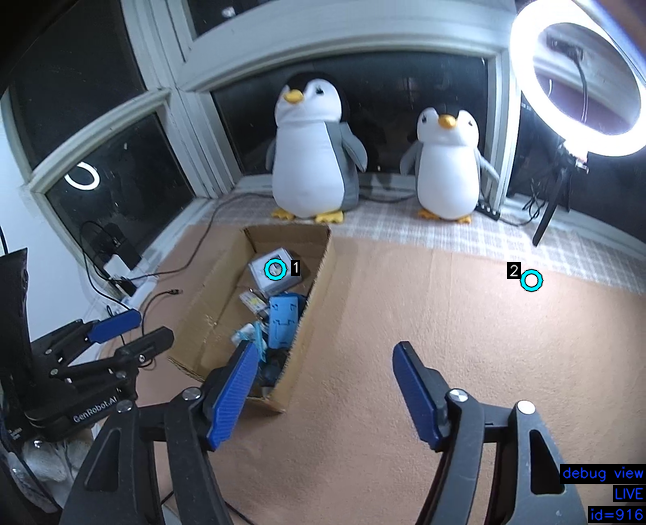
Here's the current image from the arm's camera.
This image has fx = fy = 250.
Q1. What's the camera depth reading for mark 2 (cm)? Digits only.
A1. 30.4

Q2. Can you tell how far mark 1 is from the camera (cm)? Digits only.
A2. 37.8

